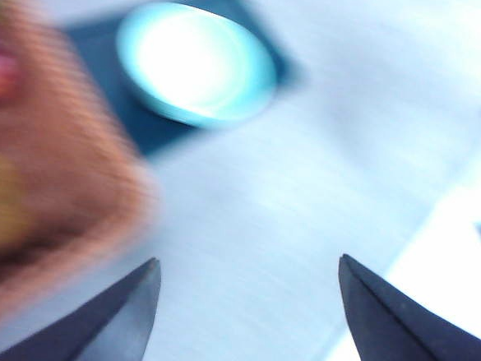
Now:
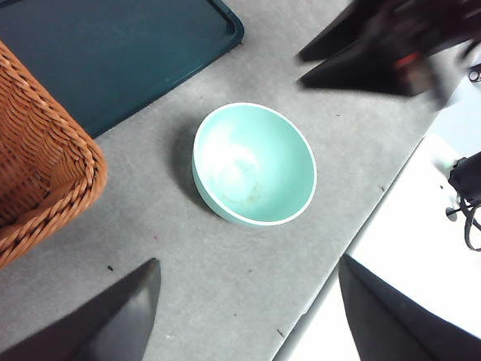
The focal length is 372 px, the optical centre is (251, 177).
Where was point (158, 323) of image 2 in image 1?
out of view
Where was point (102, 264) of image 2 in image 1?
hidden
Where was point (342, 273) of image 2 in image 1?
on the gripper
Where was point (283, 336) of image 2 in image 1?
out of view
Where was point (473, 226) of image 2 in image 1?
out of view
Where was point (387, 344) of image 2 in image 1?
on the gripper
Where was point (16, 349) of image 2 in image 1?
on the gripper
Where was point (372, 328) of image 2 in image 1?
on the gripper
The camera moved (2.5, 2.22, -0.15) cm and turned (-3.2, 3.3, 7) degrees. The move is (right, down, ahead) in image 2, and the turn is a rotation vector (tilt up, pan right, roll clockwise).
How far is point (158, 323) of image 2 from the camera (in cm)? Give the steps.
Same point in image 1: out of view, so can't triangulate
Estimated depth ≈ 30.2 cm
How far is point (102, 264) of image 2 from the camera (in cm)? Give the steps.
Same point in image 1: hidden, so can't triangulate
Estimated depth ≈ 30.2 cm
